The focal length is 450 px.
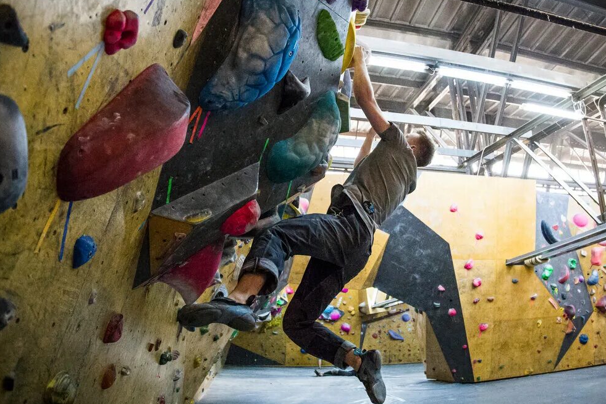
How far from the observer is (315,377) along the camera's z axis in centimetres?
513

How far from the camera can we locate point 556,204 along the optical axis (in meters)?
5.33

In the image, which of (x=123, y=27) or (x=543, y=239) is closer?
(x=123, y=27)

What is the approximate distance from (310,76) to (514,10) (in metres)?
2.80

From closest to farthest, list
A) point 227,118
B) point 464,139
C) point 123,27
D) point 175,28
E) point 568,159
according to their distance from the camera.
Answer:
1. point 123,27
2. point 175,28
3. point 227,118
4. point 464,139
5. point 568,159

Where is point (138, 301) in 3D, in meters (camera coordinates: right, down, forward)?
(-0.53, 0.32, 1.43)

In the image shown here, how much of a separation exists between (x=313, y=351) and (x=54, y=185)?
1.43 meters

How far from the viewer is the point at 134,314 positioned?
1429mm

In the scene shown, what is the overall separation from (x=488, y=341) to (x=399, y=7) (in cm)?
389

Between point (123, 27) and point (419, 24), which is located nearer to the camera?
point (123, 27)

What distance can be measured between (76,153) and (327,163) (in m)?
1.30

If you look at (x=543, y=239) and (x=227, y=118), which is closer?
(x=227, y=118)

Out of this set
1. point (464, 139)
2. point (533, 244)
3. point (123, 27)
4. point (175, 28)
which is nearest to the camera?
point (123, 27)

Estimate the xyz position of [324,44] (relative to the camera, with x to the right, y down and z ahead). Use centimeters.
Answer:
(7, -53, 150)

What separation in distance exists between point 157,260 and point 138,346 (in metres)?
0.43

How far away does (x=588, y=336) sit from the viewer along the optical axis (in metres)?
5.36

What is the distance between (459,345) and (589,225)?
2483 millimetres

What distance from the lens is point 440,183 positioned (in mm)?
4933

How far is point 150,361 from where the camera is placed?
5.70ft

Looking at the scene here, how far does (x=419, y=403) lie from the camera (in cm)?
303

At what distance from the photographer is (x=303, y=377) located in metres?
5.11

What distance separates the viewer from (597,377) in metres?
3.95

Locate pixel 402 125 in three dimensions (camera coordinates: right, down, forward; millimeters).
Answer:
(1729, -1336, 7747)
